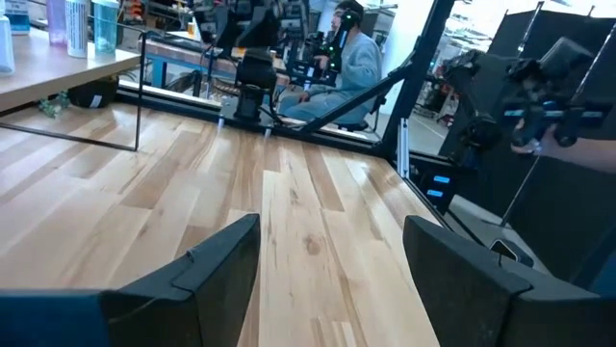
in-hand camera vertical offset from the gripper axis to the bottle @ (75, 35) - 8.4 cm up
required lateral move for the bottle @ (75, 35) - Left
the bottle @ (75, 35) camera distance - 32.4 cm
